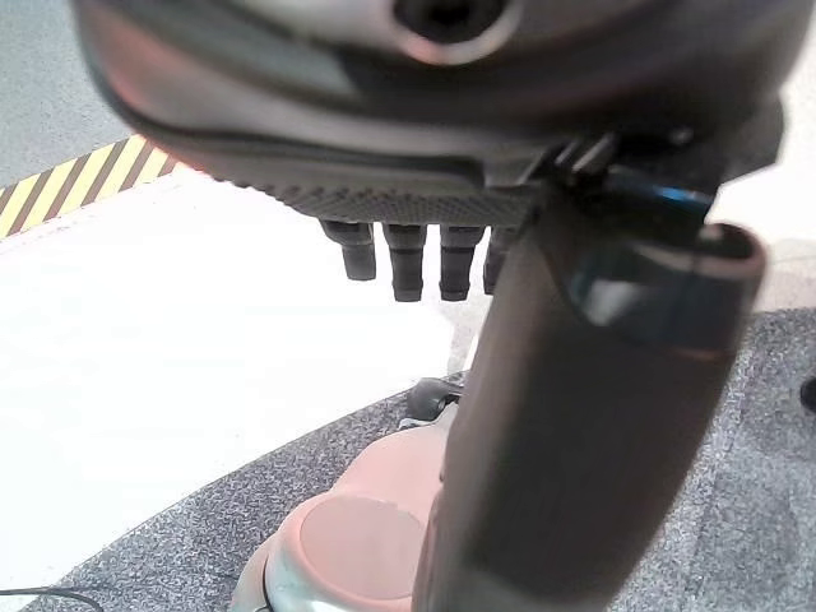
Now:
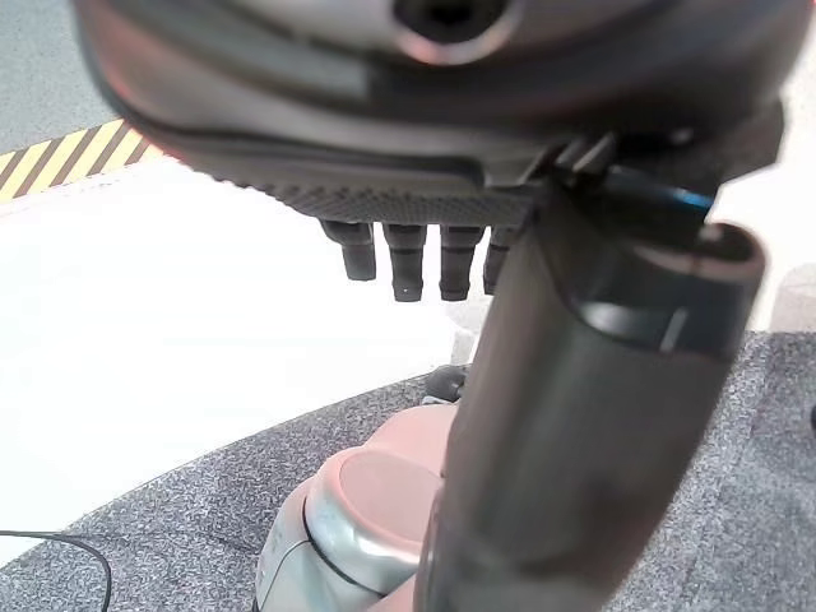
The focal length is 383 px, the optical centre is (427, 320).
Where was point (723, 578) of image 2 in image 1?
[727, 567]
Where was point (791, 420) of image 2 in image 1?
[780, 400]
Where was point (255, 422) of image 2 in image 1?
[238, 457]
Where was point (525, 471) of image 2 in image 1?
on the gripper
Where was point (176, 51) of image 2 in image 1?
on the gripper
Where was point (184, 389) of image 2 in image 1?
[161, 430]
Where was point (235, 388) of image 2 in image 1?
[213, 424]
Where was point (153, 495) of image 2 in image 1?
[141, 541]
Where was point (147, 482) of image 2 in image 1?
[134, 529]
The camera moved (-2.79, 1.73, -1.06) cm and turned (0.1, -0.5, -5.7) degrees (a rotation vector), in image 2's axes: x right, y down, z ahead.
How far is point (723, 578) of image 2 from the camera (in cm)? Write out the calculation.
Same point in image 1: (727, 567)
Lens distortion: small
Corrected for the turn = (727, 567) rotated by (-0.1, 0.5, 5.7) degrees = (706, 599)
Disparity in y = 599 - 578 = 21 px
Pixels from centre = 599 - 320 = 279 px
Depth = (focal length × move down - pixels from centre × move ahead) / disparity = (383 × 1.73 - 279 × (-1.06)) / 21 = (662.59 - (-295.74)) / 21 = 958.33 / 21 = 45.6 cm
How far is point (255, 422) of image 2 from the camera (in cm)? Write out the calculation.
Same point in image 1: (238, 457)
Lens distortion: small
Corrected for the turn = (238, 457) rotated by (-0.1, 0.5, 5.7) degrees = (229, 438)
Disparity in x = 229 - 255 = -26 px
Pixels from centre = 229 - 427 = -198 px
Depth = (focal length × move right - pixels from centre × move ahead) / disparity = (383 × (-2.79) - (-198) × (-1.06)) / (-26) = (-1068.57 - 209.88) / (-26) = -1278.45 / (-26) = 49.2 cm
